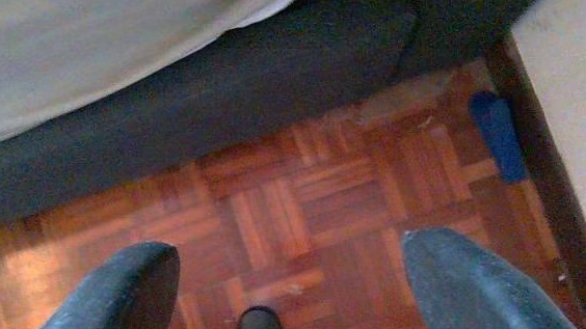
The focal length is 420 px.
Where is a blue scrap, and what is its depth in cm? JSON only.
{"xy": [497, 135], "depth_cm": 66.1}
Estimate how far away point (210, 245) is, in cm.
66.2
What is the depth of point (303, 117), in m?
0.641
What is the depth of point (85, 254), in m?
0.664
